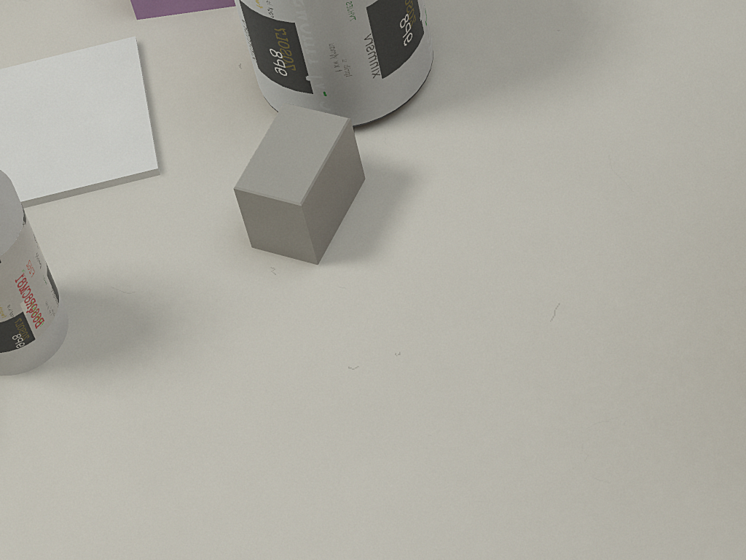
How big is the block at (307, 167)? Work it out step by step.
Physical span ≈ 6.1 cm
Edges: (262, 250), (337, 115)
Span in the image = √((337 − 262)² + (250 − 115)²) = 154 px
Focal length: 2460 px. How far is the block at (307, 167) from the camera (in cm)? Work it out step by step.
Distance = focal length × physical span ÷ span in the image = 2460 × 6.1 ÷ 154 = 97.4 cm
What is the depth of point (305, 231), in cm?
94.5
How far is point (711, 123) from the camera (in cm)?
97.4
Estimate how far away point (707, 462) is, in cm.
87.8
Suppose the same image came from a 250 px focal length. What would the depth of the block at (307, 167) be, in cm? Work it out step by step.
Distance = focal length × physical span ÷ span in the image = 250 × 6.1 ÷ 154 = 9.9 cm
